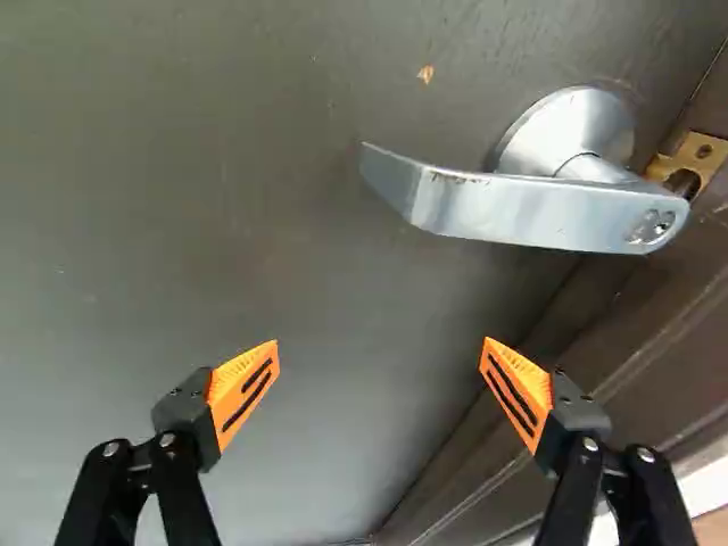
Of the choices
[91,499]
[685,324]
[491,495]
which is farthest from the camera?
[491,495]

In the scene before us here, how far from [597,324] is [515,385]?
104mm

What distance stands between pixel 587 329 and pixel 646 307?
0.043m

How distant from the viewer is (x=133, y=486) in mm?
101

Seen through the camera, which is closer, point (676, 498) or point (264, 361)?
point (676, 498)

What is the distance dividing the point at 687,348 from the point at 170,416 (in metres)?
0.258

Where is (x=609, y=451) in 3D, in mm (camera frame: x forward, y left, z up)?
(105, -92, -66)

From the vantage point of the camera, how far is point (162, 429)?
0.334 feet

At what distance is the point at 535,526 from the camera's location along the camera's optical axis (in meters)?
0.241

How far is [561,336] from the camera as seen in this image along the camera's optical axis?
0.225 meters

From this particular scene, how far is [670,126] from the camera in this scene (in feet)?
0.541

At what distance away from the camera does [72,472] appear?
0.261 metres

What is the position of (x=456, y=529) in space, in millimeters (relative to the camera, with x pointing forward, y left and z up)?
(353, -107, -324)

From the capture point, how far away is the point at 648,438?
0.163 m

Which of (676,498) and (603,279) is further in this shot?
(603,279)

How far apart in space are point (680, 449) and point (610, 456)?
0.099 m

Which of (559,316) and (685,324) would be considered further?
(559,316)

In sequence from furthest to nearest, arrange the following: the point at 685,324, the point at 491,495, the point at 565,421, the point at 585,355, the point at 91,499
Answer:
the point at 491,495 > the point at 585,355 > the point at 685,324 > the point at 565,421 > the point at 91,499

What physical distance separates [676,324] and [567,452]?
0.114m

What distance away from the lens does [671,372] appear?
15.4 centimetres

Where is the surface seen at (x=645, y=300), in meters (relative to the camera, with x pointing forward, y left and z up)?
(0.165, -0.167, -0.010)

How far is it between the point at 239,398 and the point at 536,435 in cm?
14.4

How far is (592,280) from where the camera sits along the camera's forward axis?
202 mm
